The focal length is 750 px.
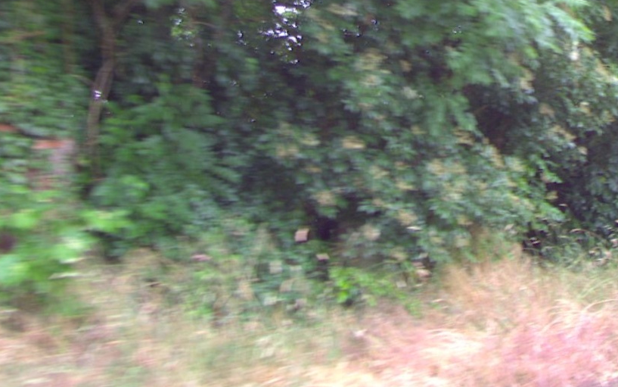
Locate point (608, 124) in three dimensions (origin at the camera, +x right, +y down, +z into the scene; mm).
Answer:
(3149, -692, 7614)

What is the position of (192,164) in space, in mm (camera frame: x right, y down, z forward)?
(-729, -180, 4872)

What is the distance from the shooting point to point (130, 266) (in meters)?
4.58

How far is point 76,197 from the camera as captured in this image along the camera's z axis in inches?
186

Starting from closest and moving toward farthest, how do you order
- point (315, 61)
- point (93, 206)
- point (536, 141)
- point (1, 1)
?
point (1, 1), point (93, 206), point (315, 61), point (536, 141)

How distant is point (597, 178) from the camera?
778cm

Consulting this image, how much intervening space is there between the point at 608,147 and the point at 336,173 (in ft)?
13.6

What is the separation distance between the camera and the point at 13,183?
13.9 feet

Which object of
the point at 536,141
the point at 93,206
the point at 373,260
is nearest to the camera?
the point at 93,206

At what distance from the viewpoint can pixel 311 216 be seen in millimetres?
6790

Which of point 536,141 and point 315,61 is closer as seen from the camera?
point 315,61

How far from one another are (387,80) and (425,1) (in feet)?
1.94

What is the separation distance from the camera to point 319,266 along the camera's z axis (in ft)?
18.9

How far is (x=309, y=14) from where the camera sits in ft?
15.1

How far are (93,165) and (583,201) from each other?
582cm

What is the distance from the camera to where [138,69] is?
485 cm

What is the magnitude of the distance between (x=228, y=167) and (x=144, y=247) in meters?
0.75

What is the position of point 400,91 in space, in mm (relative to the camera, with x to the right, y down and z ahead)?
(650, -689, 5209)

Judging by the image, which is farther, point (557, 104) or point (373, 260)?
point (557, 104)

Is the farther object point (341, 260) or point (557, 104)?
point (557, 104)

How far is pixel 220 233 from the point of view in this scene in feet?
15.6

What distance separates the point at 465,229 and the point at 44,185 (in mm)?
2896

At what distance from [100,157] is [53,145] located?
1.08 feet
